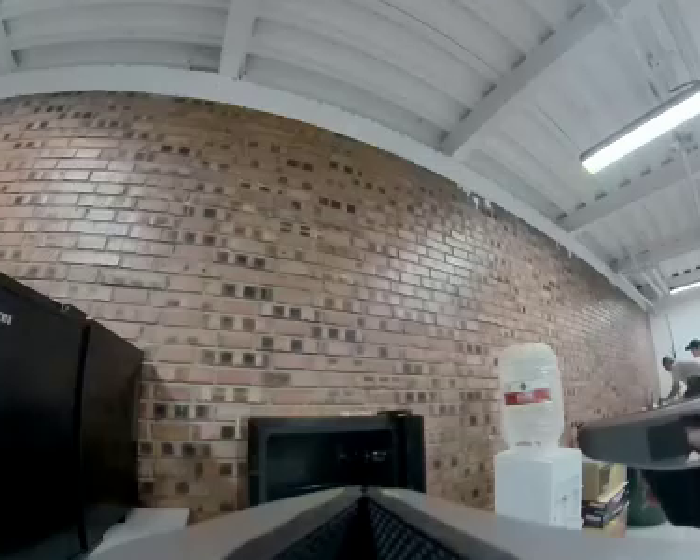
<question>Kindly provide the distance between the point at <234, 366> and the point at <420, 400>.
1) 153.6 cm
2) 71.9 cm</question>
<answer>2) 71.9 cm</answer>
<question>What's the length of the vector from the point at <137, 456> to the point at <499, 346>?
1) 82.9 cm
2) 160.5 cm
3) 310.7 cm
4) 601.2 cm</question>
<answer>2) 160.5 cm</answer>
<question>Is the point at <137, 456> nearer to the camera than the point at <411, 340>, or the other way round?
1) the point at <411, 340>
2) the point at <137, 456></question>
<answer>2) the point at <137, 456></answer>
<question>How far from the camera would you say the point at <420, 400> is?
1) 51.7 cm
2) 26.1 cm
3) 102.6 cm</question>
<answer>3) 102.6 cm</answer>
